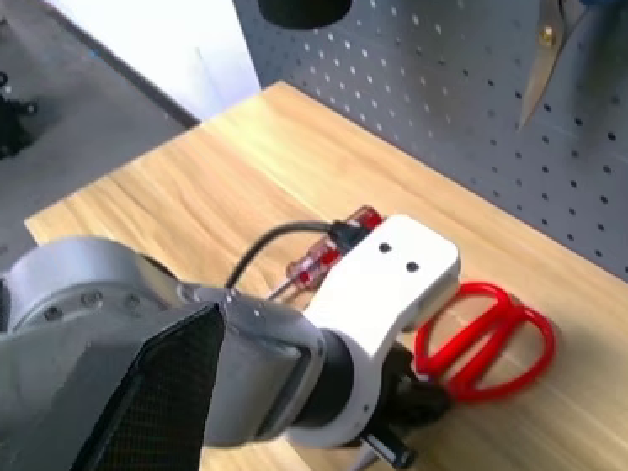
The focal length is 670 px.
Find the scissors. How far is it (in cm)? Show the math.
Pixel: (499, 323)
Endpoints: (444, 386), (524, 306)
Apparent span = √((524 - 444)² + (386 - 306)²) = 113 px
Actual span ≈ 7.7 cm
Distance = focal length · actual span / apparent span = 670 · 7.7 / 113 = 45.7 cm
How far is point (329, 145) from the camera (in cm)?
61.7
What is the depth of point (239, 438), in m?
0.28
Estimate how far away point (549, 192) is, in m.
0.47
